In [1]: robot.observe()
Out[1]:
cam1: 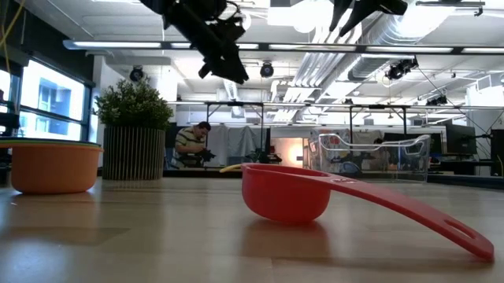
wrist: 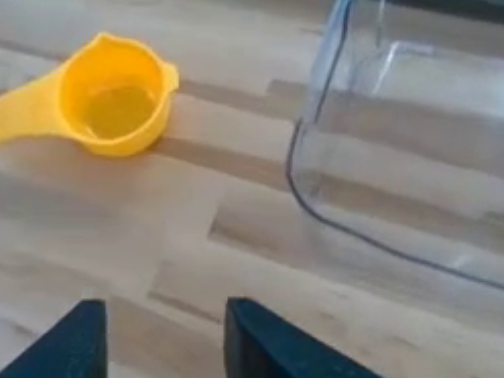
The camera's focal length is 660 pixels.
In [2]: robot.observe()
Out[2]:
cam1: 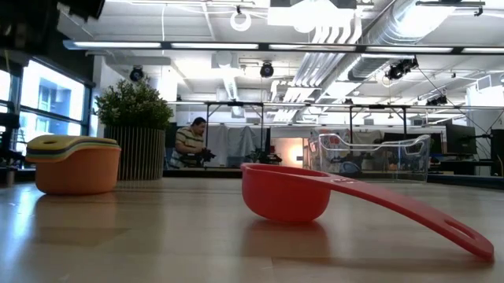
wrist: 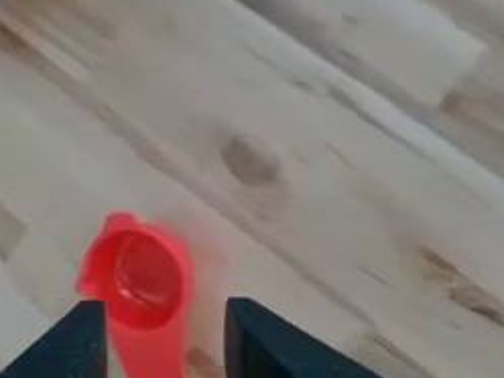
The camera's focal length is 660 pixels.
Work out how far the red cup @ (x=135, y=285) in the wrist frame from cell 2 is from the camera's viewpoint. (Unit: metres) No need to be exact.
0.37 meters
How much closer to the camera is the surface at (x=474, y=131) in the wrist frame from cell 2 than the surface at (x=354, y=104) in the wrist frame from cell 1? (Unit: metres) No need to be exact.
0.10 meters
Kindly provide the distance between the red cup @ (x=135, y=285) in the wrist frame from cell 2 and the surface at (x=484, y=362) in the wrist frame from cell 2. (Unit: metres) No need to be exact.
0.18 meters
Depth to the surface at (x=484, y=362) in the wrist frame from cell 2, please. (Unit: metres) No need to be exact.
0.33 meters
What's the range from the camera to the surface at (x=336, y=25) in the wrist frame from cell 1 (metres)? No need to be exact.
0.35 meters
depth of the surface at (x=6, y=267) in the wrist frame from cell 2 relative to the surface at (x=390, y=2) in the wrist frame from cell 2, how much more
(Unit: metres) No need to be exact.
0.07 meters
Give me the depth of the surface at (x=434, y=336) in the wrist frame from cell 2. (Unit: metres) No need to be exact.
0.34 meters
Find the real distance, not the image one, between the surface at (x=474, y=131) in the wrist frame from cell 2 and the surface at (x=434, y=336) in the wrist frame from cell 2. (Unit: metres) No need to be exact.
0.10 meters
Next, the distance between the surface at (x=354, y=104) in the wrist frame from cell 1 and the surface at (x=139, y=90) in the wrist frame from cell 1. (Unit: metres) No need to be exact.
0.14 meters
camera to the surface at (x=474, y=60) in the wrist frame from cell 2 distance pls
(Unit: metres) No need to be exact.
0.33 meters
